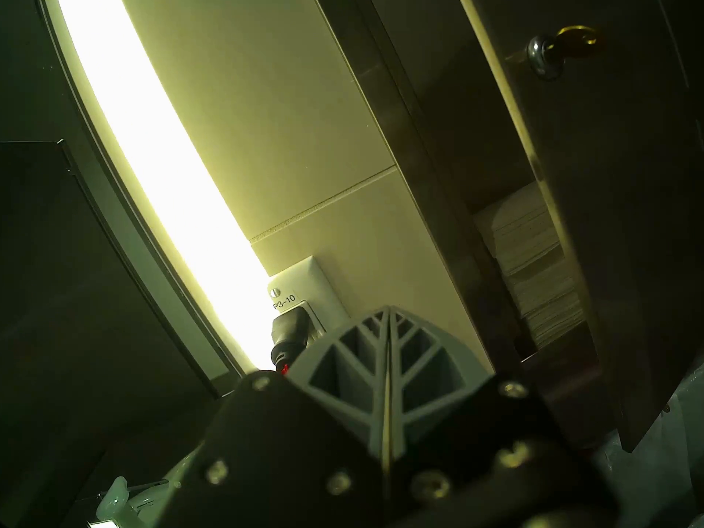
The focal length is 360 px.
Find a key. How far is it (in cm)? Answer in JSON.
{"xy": [576, 39], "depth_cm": 14.0}
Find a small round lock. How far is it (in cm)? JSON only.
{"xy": [541, 53], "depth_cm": 15.3}
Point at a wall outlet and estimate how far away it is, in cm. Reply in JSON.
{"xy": [306, 299], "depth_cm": 26.3}
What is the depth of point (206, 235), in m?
0.25
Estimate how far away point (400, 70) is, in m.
0.25
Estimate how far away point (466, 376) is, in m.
0.08
